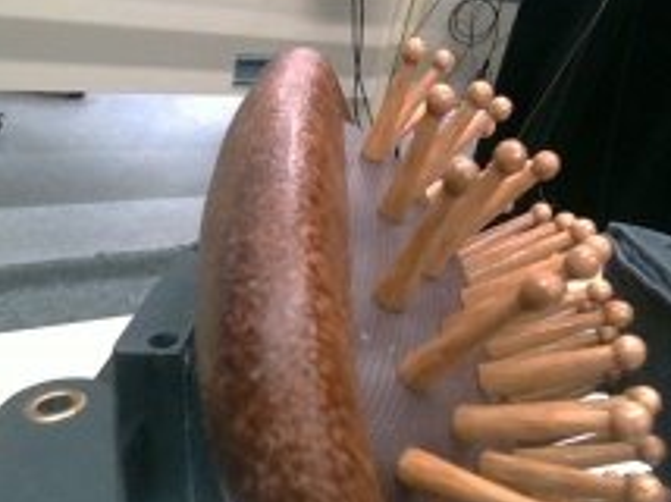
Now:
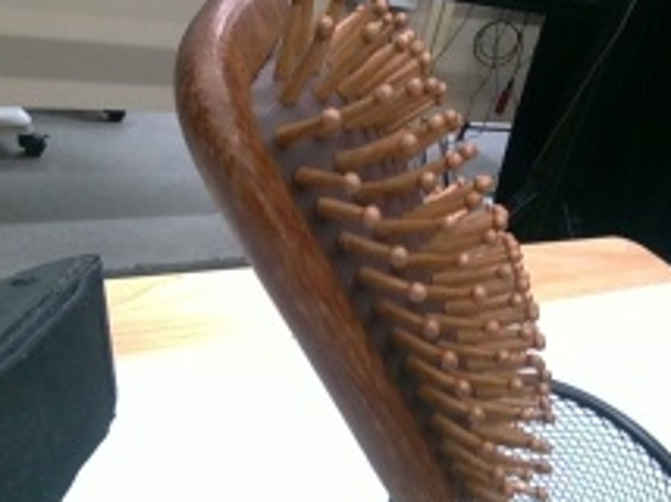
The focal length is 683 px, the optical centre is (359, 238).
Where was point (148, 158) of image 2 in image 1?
[111, 137]
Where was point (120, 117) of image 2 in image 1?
[82, 96]
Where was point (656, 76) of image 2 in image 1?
[637, 59]
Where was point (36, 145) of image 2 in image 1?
out of view
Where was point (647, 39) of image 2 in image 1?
[628, 20]
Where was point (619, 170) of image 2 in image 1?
[596, 155]
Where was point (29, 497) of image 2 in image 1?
on the gripper
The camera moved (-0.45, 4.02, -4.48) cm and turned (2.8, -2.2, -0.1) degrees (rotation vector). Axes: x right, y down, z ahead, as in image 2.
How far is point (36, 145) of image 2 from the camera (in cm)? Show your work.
Same point in image 1: out of view, so can't triangulate
Estimated depth ≈ 171.6 cm
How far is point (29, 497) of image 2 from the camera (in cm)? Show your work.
Same point in image 1: it moves with the camera, so can't triangulate
Estimated depth ≈ 7.2 cm
